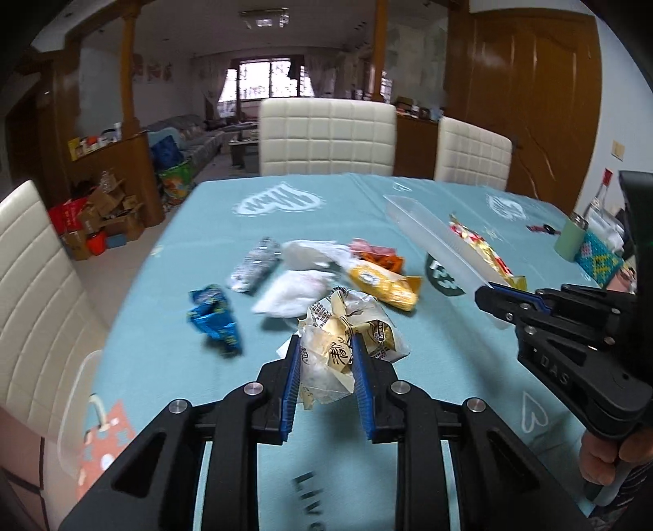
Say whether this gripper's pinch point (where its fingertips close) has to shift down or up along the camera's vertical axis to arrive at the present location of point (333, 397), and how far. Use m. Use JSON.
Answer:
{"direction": "down", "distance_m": 0.023}

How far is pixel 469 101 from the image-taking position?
1.480m

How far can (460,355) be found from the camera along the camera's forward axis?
0.711 feet

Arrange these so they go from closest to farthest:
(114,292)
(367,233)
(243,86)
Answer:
(367,233) < (114,292) < (243,86)

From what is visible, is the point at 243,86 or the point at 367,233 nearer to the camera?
the point at 367,233

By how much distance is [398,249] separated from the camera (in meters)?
0.349

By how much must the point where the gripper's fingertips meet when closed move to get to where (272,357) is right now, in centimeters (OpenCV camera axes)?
(-4.8, 3.5, 8.0)

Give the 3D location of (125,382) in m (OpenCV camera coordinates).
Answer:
(-0.192, 0.100, 0.166)

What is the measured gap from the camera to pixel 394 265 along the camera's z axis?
295 mm

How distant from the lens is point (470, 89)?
4.650 feet

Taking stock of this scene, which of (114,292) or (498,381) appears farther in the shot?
(114,292)

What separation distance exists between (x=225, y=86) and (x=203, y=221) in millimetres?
5795

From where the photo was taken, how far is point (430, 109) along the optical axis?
1.789 meters

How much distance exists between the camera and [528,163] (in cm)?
114.4

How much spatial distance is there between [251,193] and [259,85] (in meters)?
5.667

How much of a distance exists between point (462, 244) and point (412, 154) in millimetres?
2006

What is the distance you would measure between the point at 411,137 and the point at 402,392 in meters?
2.162

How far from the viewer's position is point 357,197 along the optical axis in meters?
0.484

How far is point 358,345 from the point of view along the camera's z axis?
0.359 feet

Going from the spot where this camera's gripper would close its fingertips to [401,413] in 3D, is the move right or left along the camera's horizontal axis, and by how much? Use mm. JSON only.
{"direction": "right", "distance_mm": 24}

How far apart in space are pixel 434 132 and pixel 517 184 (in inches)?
33.22

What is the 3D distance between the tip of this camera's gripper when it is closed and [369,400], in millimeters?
58

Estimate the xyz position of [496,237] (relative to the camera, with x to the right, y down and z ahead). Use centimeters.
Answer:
(34.0, -8.1, 41.4)

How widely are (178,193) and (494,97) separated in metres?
2.971

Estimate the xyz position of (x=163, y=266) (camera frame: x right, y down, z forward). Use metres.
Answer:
(-0.226, -0.016, 0.295)

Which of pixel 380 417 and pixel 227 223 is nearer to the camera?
pixel 380 417

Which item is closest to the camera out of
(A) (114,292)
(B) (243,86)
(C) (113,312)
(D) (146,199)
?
(C) (113,312)
